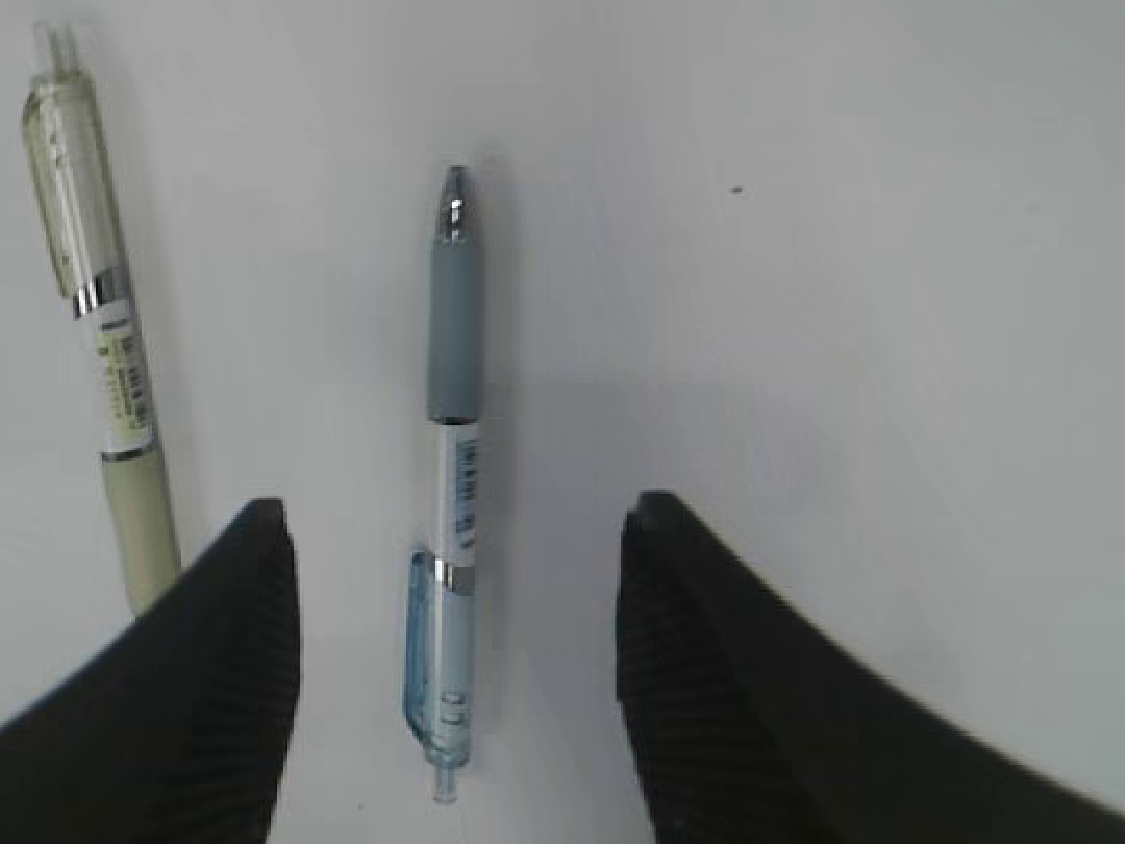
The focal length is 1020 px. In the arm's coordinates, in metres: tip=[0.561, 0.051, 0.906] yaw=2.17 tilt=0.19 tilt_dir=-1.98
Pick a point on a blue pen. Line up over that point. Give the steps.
Blue pen: pixel (453, 478)
Spot straight below the gripper: (493, 297)
Offset right in the picture ≈ -0.008 m
Offset up in the picture ≈ -0.038 m
Picture right, in the arm's axes = (cos(yaw), sin(yaw)) = (cos(2.17), sin(2.17)) = (-0.564, 0.826)
Picture up, in the arm's axes = (-sin(yaw), cos(yaw)) = (-0.826, -0.564)
Move = offset right × picture right + offset up × picture up = -0.008 × (-0.564, 0.826) + (-0.038) × (-0.826, -0.564) = (0.036, 0.015) m
Goal = tip + move = (0.561, 0.051) + (0.036, 0.015) = (0.597, 0.066) m
Length of the move = √(0.036² + 0.015²) = 0.039 m
Lined up before the move (within 0.02 m)? 0.039 ≥ 0.02, so no
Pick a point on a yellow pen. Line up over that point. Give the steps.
Yellow pen: pixel (101, 374)
Spot straight below the gripper: (493, 297)
Offset right in the picture ≈ -0.086 m
Offset up in the picture ≈ -0.016 m
Picture right, in the arm's axes = (cos(yaw), sin(yaw)) = (cos(2.17), sin(2.17)) = (-0.564, 0.826)
Picture up, in the arm's axes = (-sin(yaw), cos(yaw)) = (-0.826, -0.564)
Move = offset right × picture right + offset up × picture up = -0.086 × (-0.564, 0.826) + (-0.016) × (-0.826, -0.564) = (0.062, -0.062) m
Goal = tip + move = (0.561, 0.051) + (0.062, -0.062) = (0.623, -0.011) m
Length of the move = √(0.062² + (-0.062)²) = 0.088 m
Lined up before the move (within 0.02 m)? 0.088 ≥ 0.02, so no
